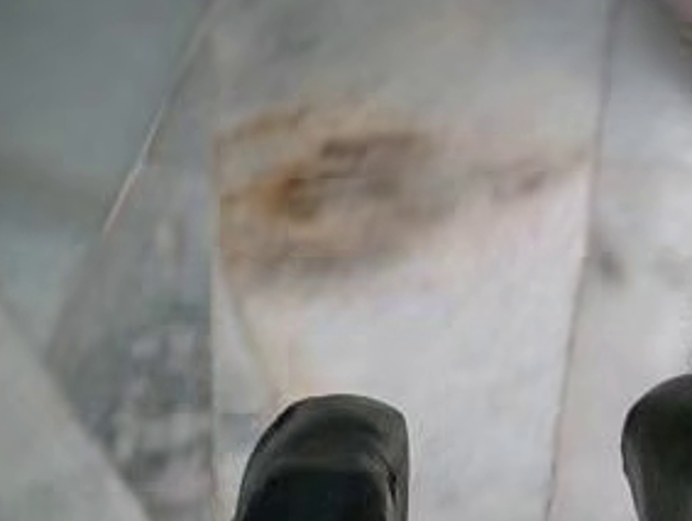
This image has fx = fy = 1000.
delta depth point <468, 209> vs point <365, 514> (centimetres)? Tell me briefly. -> Point <468, 209> is 56.8 cm farther back.
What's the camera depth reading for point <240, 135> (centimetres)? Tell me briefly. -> Roughly 68.0 cm from the viewpoint.
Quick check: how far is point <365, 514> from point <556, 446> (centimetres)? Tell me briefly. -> Roughly 56.7 cm in a straight line.
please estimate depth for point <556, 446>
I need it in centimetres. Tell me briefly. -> Estimated at 61.3 cm.
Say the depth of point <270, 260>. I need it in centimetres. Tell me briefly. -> About 66.8 cm from the camera.
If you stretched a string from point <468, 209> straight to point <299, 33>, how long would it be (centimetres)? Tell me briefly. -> roughly 16.0 cm
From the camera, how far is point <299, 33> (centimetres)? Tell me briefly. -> Point <299, 33> sits about 67.4 cm away.
